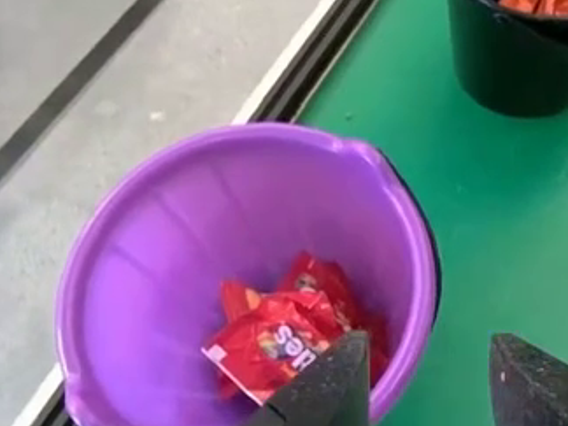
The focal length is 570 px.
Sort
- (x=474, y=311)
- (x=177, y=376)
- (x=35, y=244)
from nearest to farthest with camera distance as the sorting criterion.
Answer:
(x=177, y=376), (x=474, y=311), (x=35, y=244)

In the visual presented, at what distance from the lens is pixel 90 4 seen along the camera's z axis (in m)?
1.887

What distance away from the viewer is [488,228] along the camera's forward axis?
1.246ft

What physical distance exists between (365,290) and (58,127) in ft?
4.920

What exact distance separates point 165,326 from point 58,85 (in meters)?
1.583

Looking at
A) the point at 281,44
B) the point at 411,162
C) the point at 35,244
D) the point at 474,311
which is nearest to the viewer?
the point at 474,311

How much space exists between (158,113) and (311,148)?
139.8 cm

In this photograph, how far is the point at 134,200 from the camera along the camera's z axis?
29.5 centimetres

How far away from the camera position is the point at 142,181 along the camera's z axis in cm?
29.5

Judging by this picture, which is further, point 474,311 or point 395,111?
point 395,111

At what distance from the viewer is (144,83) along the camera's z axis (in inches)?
66.34

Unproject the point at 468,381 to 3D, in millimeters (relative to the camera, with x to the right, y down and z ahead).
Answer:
(115, 105, 336)

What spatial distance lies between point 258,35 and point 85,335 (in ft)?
4.972

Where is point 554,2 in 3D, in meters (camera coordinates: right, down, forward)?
(0.185, -0.145, 0.376)

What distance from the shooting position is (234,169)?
311mm

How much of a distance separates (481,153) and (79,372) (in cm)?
30.1

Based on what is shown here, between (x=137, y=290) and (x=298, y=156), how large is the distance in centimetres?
10.9

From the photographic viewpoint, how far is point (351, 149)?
0.874 ft

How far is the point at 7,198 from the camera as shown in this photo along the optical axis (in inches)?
62.71

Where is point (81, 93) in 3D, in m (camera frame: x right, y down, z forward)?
(-0.550, -0.326, 1.717)

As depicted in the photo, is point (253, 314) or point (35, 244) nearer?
point (253, 314)

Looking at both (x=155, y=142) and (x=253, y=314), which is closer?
(x=253, y=314)

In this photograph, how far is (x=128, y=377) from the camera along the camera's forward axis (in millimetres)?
282
